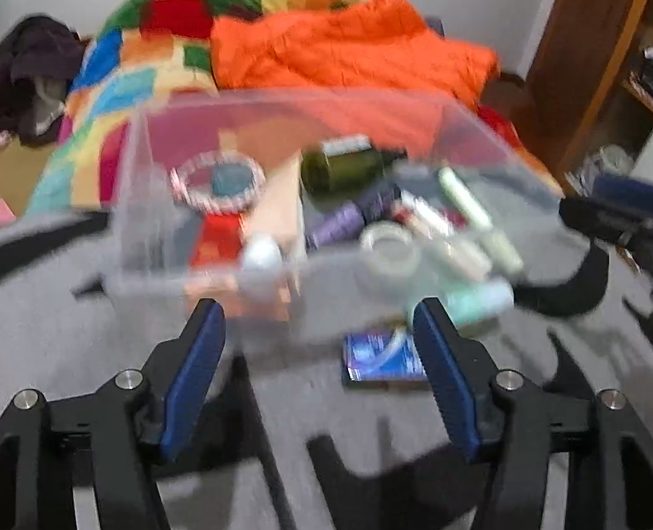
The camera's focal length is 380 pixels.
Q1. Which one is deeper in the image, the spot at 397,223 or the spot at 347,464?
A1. The spot at 397,223

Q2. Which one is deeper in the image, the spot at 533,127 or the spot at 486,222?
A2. The spot at 533,127

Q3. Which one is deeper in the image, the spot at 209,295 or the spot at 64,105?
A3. The spot at 64,105

